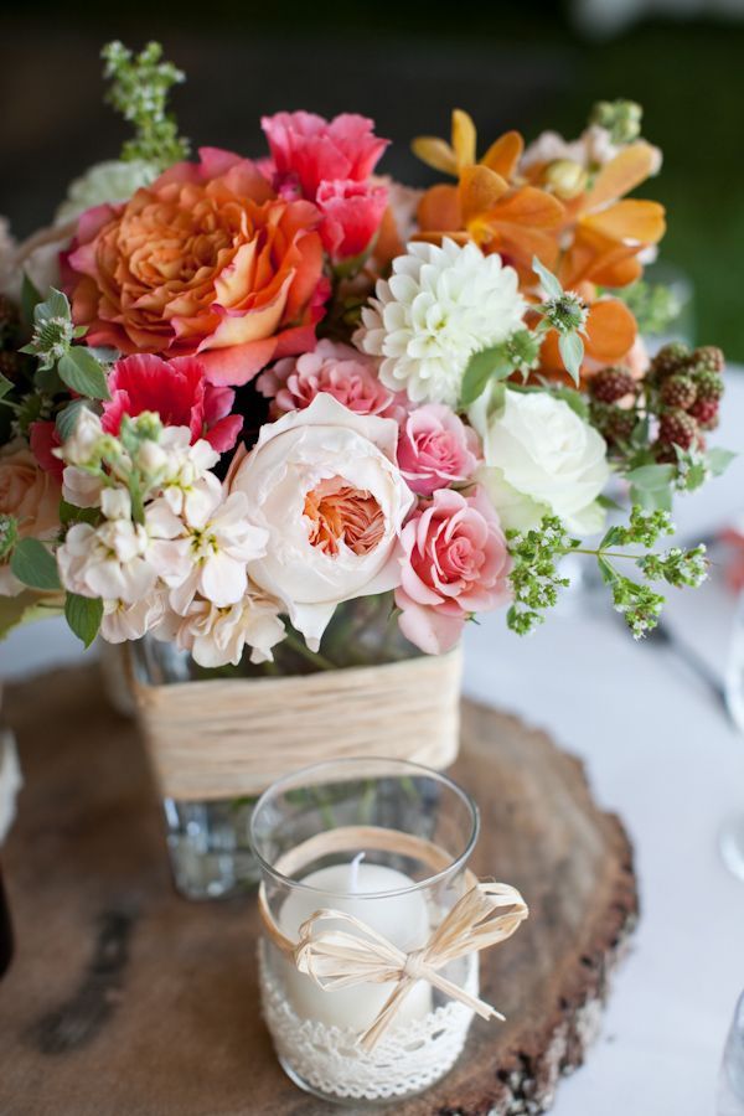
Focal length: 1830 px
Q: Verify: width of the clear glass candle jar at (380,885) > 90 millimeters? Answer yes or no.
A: No.
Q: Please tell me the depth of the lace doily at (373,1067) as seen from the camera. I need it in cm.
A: Roughly 60.8 centimeters.
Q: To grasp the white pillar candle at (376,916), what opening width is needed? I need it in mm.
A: Roughly 47 millimeters.
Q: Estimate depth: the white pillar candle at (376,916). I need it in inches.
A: Roughly 23.8 inches.
